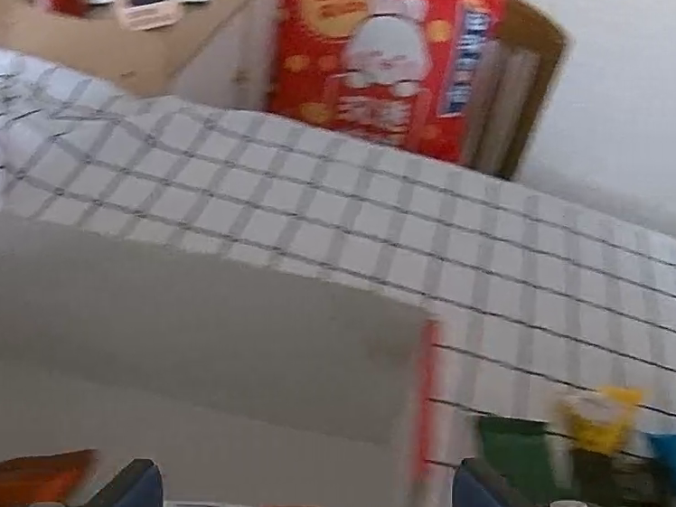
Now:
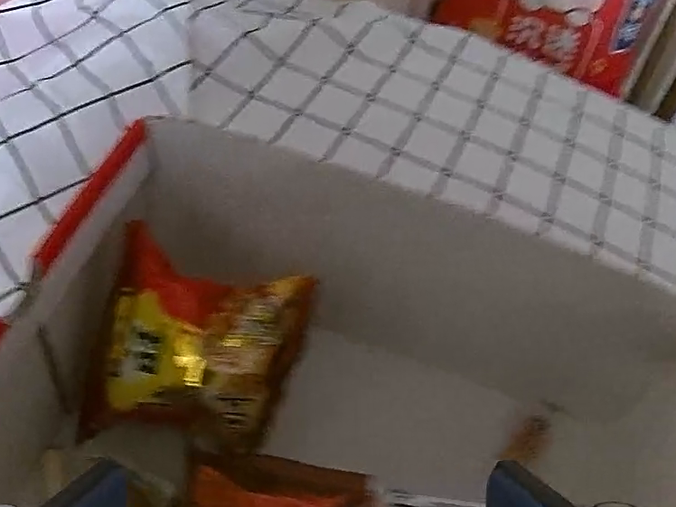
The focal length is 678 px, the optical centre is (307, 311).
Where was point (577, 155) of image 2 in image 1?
[365, 207]
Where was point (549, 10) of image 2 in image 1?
[376, 85]
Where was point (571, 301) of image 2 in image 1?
[302, 322]
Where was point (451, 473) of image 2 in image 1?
[222, 489]
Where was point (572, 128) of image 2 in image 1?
[361, 184]
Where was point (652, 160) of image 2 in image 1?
[444, 202]
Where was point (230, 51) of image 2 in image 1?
[40, 154]
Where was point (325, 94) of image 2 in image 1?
[125, 183]
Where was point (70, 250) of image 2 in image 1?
out of view
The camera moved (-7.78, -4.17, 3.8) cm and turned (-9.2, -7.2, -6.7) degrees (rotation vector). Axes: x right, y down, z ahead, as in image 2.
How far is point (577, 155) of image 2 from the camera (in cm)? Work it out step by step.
Match in image 1: (365, 207)
Lens distortion: too large to triangulate
Estimated depth ≈ 47.9 cm
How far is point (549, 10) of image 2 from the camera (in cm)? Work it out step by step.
Match in image 1: (376, 85)
Lens distortion: too large to triangulate
Estimated depth ≈ 88.5 cm
